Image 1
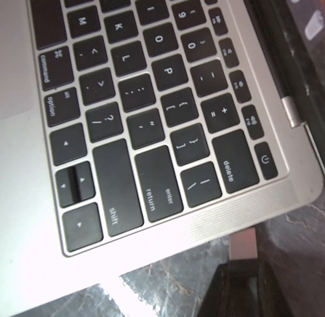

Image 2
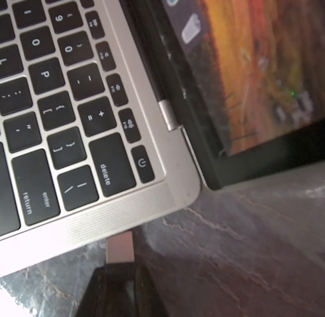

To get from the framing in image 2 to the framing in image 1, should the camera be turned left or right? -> left
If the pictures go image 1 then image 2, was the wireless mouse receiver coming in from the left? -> no
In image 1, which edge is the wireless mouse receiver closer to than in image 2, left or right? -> right
